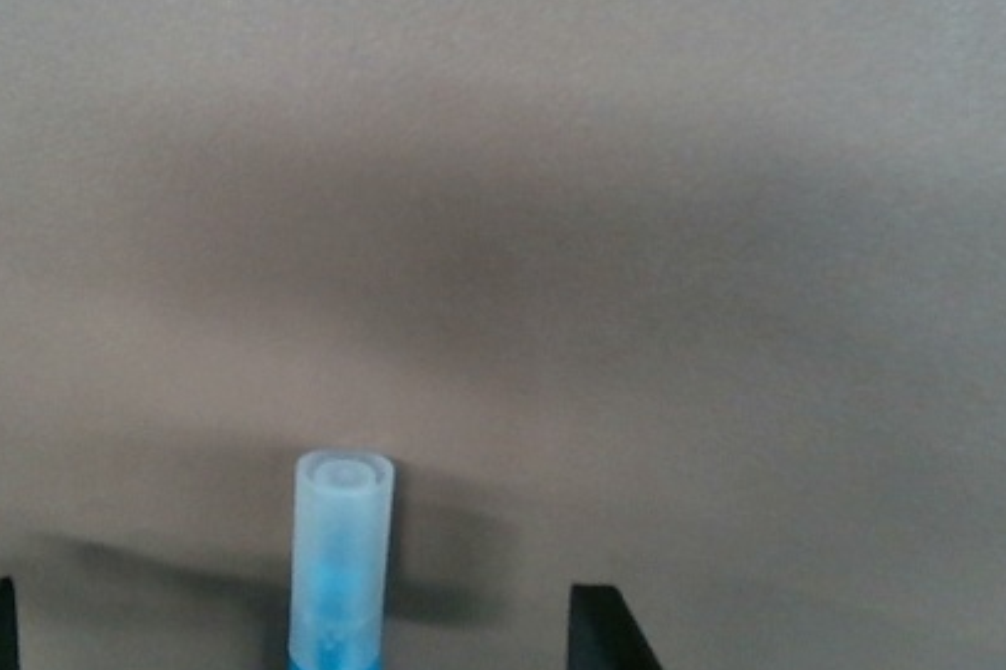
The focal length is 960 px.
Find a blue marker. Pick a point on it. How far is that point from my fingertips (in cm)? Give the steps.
Where the fingertips would meet: pixel (303, 609), depth ≈ 16.4 cm
Blue marker: pixel (342, 485), depth ≈ 15.2 cm
Ahead = object depth − fingertip depth = 15.2 − 16.4 = -1.2 cm
Right of the fingertips ≈ 0.7 cm
Down from the fingertips ≈ -2.4 cm
Total distance = √(ahead² + right² + down²) = √((-1.2)² + 0.7² + (-2.4)²) = 2.8 cm
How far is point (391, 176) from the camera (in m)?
0.14
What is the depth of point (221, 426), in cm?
15.6
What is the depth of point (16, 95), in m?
0.14
